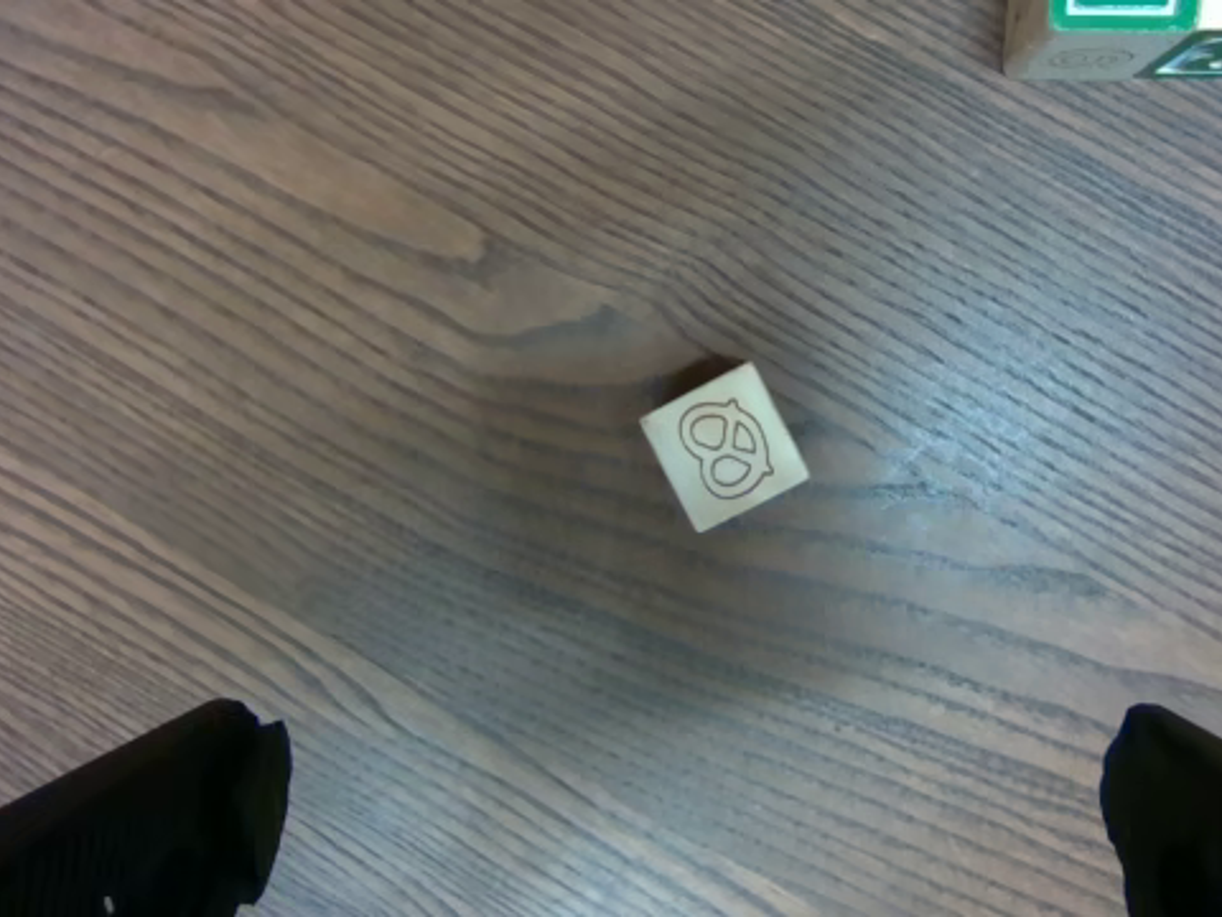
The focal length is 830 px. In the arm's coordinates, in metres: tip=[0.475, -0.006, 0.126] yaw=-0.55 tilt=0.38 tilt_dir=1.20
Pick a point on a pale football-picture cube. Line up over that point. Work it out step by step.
Pale football-picture cube: at (721, 441)
Going straight down, the gripper lands at: (695, 545)
Gap right in the image ≈ 0.007 m
Gap up in the image ≈ 0.030 m
Image right, in the arm's axes = (cos(yaw), sin(yaw)) = (cos(-0.55), sin(-0.55)) = (0.853, -0.523)
Image up, in the arm's axes = (-sin(yaw), cos(yaw)) = (0.523, 0.853)
Move = gap right * image right + gap up * image up = 0.007 * (0.853, -0.523) + 0.030 * (0.523, 0.853) = (0.022, 0.022) m
New position = tip + move = (0.475, -0.006) + (0.022, 0.022) = (0.497, 0.016) m
Length of the move = sqrt(0.022^2 + 0.022^2) = 0.031 m
Already lined up (within 0.02 m)? 0.031 >= 0.02, so no
